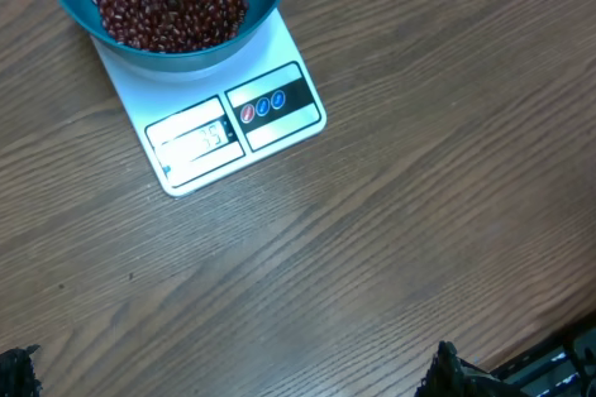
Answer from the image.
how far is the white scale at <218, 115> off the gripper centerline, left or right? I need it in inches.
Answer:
Left by 0.6 inches
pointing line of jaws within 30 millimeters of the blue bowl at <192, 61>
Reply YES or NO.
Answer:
NO
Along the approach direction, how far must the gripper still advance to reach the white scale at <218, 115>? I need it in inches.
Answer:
Approximately 10.9 inches
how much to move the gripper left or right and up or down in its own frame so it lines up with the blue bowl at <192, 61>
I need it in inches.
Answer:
Left by 1.2 inches and up by 2.0 inches
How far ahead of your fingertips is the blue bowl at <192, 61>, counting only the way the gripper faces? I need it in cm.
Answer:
Approximately 23.5 centimeters
